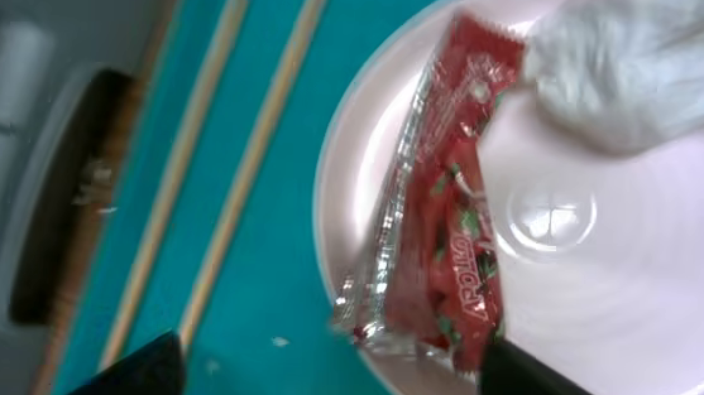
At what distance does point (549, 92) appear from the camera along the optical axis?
147 millimetres

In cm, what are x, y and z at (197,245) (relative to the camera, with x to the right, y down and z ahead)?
(-8.1, 2.5, 21.0)

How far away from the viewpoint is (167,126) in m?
0.220

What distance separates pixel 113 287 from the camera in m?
0.215

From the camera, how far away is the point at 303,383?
0.615 feet

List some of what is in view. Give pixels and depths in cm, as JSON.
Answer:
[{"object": "pale-pink plate", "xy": [587, 271], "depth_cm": 16.2}, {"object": "red snack wrapper", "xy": [443, 208], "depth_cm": 16.3}, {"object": "white napkin", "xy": [637, 68], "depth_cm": 12.8}]

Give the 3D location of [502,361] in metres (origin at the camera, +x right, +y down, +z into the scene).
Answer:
(0.030, 0.033, 0.084)

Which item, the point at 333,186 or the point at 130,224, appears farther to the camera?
the point at 130,224

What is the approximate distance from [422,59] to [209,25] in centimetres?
12.5

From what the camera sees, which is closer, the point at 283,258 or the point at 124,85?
the point at 283,258

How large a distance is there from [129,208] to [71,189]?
4.7 cm

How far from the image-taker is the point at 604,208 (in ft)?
0.528

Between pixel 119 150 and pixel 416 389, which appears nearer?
pixel 416 389

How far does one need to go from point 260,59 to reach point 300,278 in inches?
4.55

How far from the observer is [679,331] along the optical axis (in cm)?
15.1

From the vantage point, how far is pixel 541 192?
167mm

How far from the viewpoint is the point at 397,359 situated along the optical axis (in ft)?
0.532

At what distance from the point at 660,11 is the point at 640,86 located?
0.021 meters
